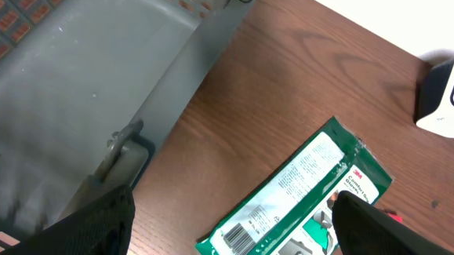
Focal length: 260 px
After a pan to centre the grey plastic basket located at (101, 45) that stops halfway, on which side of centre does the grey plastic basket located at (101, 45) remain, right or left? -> left
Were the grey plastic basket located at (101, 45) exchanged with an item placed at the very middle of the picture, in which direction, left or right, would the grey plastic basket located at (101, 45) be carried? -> right
